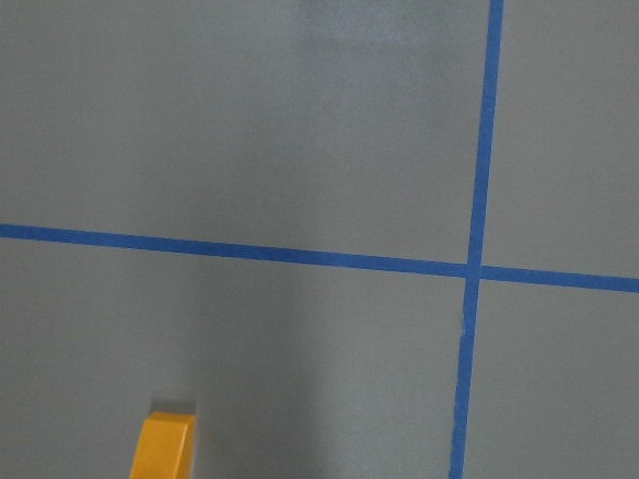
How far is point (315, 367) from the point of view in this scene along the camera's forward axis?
366 millimetres

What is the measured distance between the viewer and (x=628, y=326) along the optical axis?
354 mm

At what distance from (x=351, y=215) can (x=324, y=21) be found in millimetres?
143

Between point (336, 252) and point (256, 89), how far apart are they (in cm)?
13.2

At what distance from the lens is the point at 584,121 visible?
358 mm

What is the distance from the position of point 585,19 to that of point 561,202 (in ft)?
0.44

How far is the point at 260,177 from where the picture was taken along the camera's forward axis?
370 mm

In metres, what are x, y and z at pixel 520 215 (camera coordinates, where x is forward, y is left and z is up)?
(0.359, -0.144, 0.017)

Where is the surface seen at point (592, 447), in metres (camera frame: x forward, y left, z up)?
(0.355, -0.195, -0.149)

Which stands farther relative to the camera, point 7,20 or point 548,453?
point 7,20

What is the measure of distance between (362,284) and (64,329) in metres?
0.22

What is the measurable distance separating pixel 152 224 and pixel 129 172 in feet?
0.14

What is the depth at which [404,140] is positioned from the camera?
1.196ft

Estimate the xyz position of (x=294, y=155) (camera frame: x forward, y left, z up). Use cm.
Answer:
(36.9, 1.8, 6.1)

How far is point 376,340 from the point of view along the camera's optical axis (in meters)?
0.36

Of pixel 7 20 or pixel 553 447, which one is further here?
pixel 7 20

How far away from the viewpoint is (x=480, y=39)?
0.36 meters

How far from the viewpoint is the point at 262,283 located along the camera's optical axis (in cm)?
36.9

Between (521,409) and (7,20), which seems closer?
(521,409)

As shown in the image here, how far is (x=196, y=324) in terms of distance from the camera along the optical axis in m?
0.37

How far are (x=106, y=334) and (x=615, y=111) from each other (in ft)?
1.32
